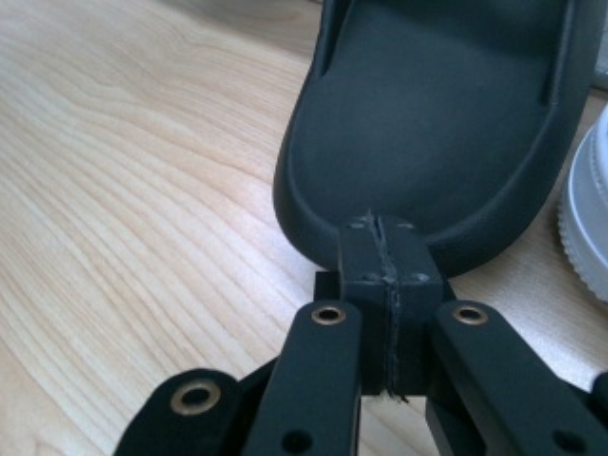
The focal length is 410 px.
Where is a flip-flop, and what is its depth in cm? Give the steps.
Location: (436, 118)
Edges: (290, 126), (571, 139)
Size in the image = sqrt((571 - 290)**2 + (139 - 126)**2) = 281 px
Real size ~ 8.1 cm
Depth = focal length * real size / size in the image = 410 * 8.1 / 281 = 11.8 cm
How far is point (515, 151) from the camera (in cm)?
9.7
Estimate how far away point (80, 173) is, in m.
0.209
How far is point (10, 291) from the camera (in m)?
0.181
